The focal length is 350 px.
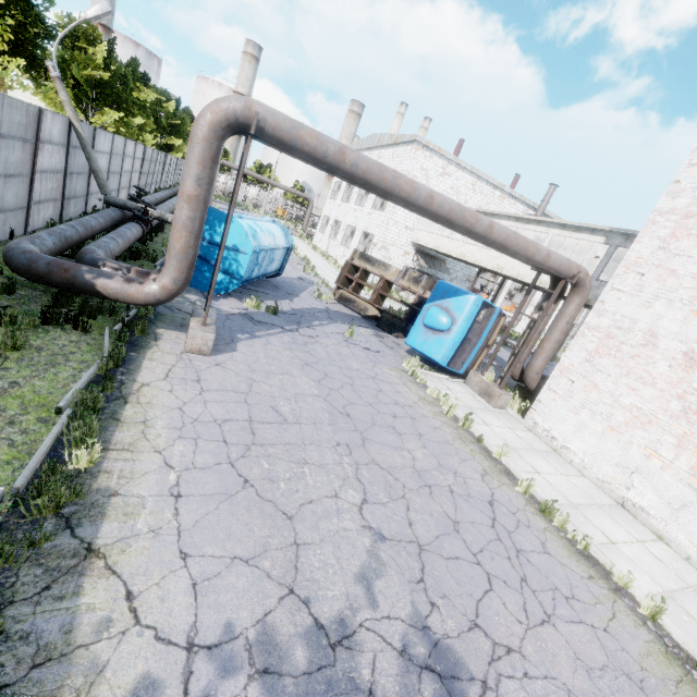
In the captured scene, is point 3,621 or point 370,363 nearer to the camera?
point 3,621

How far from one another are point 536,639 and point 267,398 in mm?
5793

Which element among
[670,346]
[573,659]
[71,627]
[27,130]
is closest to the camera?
[71,627]

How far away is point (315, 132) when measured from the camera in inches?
279

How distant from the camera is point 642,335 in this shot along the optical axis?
943 cm

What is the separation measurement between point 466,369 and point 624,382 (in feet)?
16.6

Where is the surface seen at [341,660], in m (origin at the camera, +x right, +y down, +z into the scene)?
(-0.07, 3.14, 3.51)

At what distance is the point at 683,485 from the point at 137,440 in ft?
37.5

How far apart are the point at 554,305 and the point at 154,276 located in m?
12.6

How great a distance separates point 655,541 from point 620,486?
1490mm

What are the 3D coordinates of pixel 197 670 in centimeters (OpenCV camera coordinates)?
(-132, 281, 304)

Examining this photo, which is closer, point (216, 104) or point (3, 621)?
point (3, 621)

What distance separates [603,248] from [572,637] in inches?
756

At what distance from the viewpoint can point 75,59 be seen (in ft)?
68.9

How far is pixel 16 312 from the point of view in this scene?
699 centimetres

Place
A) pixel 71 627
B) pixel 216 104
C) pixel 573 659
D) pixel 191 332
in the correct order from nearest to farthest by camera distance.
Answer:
pixel 71 627 → pixel 573 659 → pixel 216 104 → pixel 191 332

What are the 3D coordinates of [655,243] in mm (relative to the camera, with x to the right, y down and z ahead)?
(8440, -2893, 9594)

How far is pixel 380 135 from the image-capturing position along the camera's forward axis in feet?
102

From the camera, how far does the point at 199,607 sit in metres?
3.48

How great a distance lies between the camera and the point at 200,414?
20.3ft

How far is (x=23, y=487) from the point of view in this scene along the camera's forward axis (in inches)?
152

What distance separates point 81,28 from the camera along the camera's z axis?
1989 centimetres

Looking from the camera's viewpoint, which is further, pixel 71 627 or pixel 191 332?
pixel 191 332
